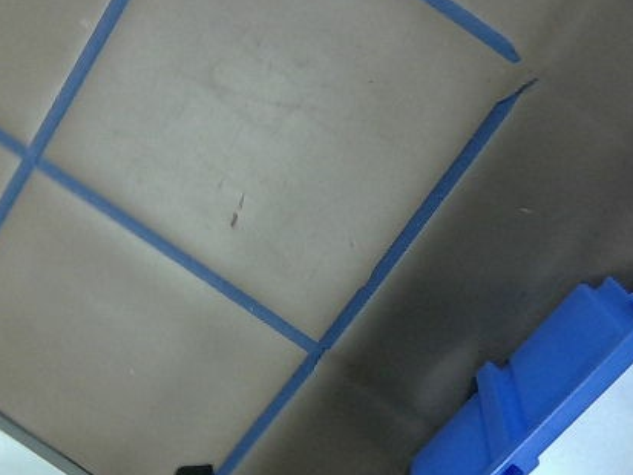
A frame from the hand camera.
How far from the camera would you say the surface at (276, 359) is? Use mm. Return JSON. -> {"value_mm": 505}
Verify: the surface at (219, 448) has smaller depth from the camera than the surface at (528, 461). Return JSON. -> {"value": false}
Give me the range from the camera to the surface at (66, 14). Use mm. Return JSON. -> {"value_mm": 480}
